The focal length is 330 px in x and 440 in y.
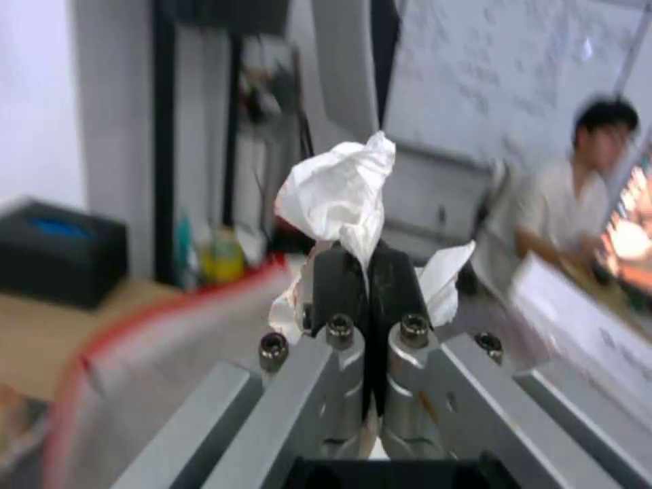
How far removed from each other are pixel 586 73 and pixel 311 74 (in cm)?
204.1

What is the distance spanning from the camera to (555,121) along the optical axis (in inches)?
99.91

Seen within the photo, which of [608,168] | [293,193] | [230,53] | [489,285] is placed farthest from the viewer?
[489,285]

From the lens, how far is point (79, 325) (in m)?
0.595

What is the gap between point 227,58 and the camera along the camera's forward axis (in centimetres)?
123.1

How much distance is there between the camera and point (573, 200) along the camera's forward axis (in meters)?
1.756

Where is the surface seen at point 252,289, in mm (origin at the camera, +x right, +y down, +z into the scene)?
(-60, 25, 258)

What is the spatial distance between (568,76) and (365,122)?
6.110 ft

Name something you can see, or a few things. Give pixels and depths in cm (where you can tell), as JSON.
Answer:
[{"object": "paper", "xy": [362, 234]}, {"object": "crumpled white tissue", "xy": [340, 194], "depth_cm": 14.4}]

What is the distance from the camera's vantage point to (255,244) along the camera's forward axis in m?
1.261

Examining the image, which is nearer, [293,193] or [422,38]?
[293,193]

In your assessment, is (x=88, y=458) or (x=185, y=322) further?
(x=185, y=322)

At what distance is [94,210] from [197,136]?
50.5 centimetres

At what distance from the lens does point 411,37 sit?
2.399 metres

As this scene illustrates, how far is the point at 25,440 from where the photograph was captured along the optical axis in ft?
1.375

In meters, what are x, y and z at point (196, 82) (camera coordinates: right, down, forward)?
(-0.434, -0.402, 1.077)

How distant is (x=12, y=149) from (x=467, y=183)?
2.941 metres

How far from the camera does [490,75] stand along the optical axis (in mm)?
2454
